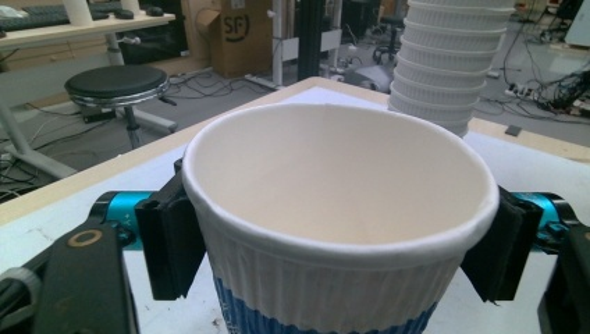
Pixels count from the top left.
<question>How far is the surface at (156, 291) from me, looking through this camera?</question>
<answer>8.1 centimetres</answer>
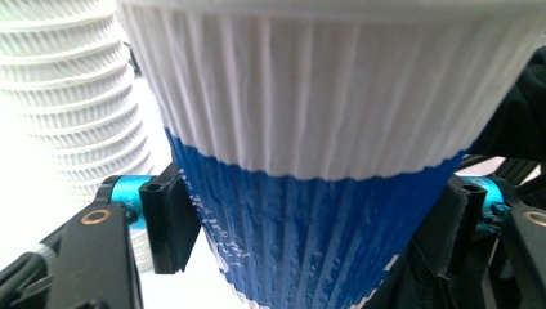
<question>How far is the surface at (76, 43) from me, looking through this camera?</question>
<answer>14.6 centimetres</answer>
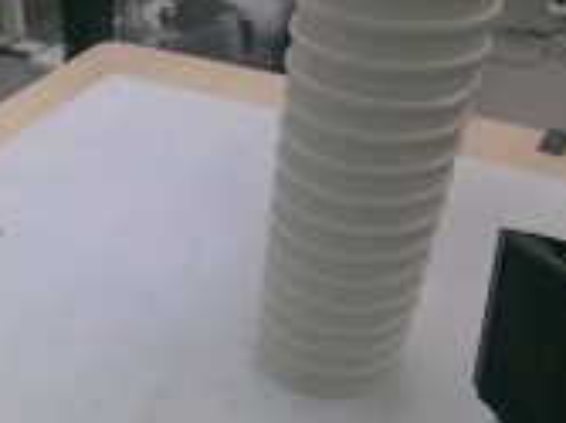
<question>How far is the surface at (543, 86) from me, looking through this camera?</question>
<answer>240.6 centimetres</answer>
